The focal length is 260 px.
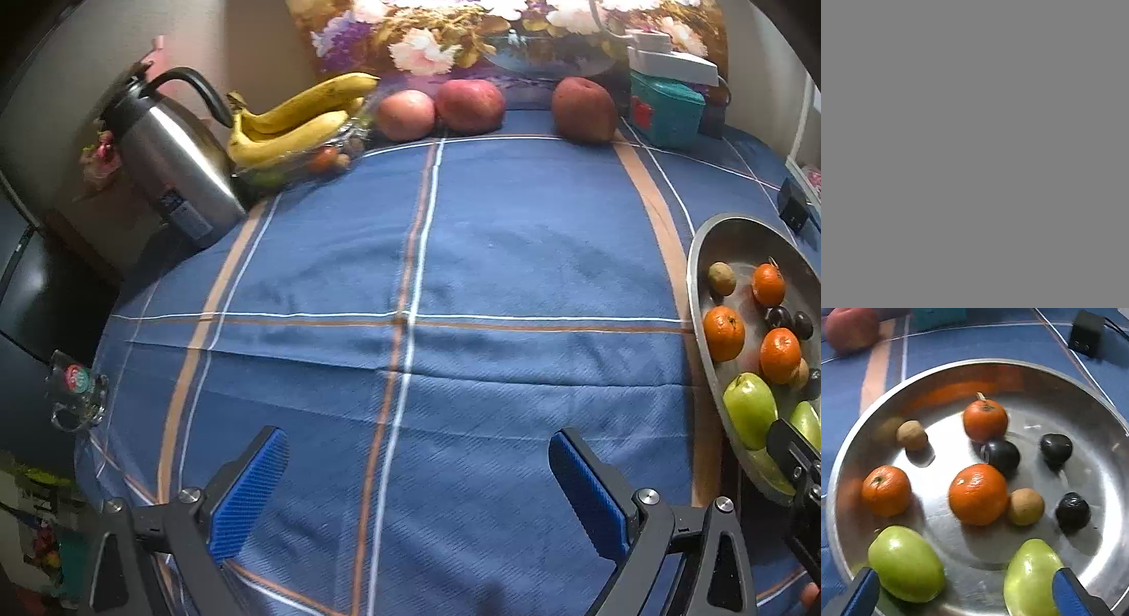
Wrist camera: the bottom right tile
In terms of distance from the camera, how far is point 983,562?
16.0 centimetres

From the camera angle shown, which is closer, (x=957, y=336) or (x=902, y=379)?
(x=902, y=379)

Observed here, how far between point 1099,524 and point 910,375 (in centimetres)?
22.7

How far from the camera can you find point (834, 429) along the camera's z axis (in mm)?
224

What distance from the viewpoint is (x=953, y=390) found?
223 millimetres

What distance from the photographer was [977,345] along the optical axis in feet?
0.937

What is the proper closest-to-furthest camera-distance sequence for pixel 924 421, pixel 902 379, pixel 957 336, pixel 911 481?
pixel 911 481 → pixel 924 421 → pixel 902 379 → pixel 957 336

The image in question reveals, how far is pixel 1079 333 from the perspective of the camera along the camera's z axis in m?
0.262

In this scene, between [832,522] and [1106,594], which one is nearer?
[1106,594]

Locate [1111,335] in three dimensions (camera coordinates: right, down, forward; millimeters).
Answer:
(205, -199, 314)

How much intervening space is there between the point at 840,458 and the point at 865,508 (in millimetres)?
42

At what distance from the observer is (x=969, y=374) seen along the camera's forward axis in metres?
0.221

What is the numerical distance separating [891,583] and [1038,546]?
8.7 cm

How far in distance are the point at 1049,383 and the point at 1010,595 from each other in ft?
0.568

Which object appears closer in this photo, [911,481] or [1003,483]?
[1003,483]

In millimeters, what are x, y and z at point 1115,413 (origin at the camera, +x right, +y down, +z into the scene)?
(113, -43, 183)

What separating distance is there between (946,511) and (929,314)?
26.6cm

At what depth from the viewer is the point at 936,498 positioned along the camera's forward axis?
0.186m

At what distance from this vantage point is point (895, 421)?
0.677 ft

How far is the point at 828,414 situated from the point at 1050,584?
255 mm

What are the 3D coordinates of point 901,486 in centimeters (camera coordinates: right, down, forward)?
(-4.9, 1.5, 16.5)

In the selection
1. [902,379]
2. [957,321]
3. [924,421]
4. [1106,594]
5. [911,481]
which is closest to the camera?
[1106,594]

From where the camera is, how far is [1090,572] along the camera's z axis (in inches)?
5.83
